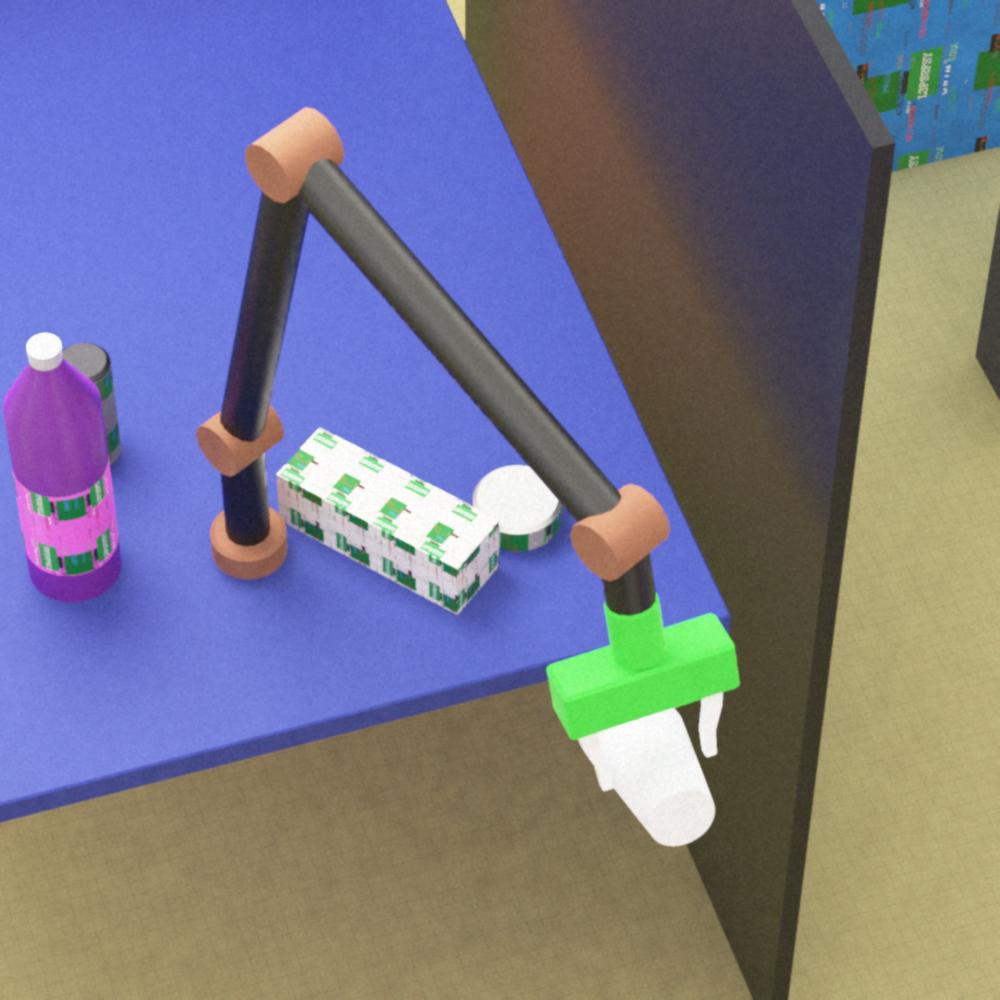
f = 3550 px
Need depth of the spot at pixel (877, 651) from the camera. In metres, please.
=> 4.28
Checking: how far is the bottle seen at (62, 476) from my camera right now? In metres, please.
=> 3.20
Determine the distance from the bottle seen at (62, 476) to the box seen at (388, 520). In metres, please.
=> 0.31
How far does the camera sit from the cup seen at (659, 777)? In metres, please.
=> 2.98
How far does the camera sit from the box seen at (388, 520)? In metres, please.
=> 3.31
